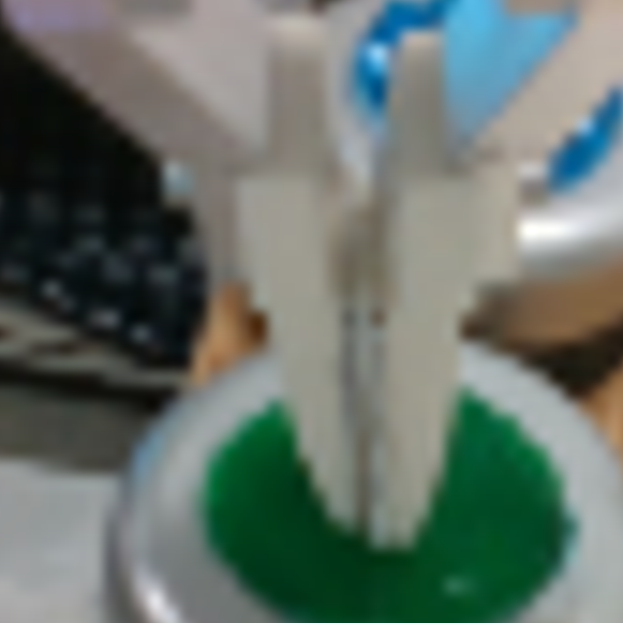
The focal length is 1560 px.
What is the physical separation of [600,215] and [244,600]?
83 mm

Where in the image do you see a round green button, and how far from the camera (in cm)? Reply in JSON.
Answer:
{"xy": [363, 556], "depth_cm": 17.9}

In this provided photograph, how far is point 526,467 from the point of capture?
0.624ft

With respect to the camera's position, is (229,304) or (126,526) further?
(229,304)

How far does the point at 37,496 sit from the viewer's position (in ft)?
2.48

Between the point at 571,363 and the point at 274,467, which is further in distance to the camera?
the point at 571,363

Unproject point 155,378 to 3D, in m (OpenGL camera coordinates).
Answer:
(-0.146, -0.064, -1.483)

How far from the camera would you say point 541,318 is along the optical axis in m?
0.23

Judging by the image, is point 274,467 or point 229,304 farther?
point 229,304

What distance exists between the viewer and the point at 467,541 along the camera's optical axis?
0.18 m

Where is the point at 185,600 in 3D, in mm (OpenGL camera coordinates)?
(-14, -33, -176)

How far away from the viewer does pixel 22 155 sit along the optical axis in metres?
1.60

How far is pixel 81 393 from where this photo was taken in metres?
1.51

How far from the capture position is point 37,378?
1.51 metres

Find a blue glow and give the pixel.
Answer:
(482, 81)

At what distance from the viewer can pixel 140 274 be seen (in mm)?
1499

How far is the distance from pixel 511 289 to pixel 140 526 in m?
0.07

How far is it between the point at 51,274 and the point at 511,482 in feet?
4.39
